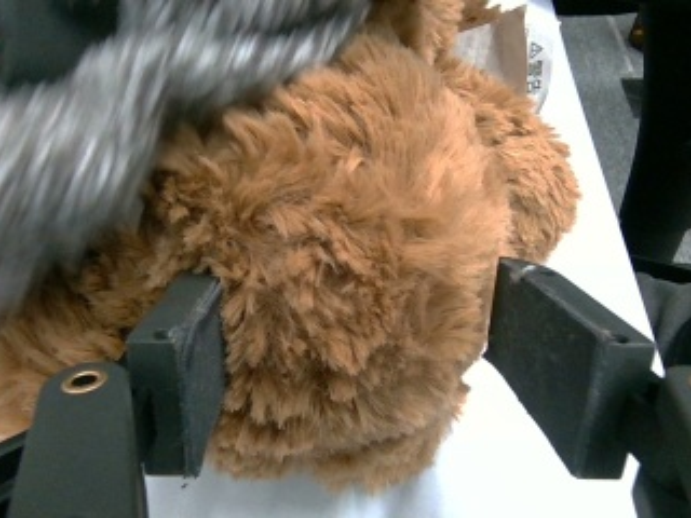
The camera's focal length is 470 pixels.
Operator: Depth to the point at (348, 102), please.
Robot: 9.7 centimetres
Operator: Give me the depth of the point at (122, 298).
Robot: 9.7 centimetres
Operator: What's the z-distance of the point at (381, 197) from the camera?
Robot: 9.8 centimetres
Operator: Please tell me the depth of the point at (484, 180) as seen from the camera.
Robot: 9.6 centimetres
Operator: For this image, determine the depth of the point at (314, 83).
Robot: 9.5 centimetres
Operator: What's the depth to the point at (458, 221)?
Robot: 10.3 centimetres
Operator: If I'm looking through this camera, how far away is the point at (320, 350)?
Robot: 9.9 centimetres
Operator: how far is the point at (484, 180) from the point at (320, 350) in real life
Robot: 4.9 centimetres
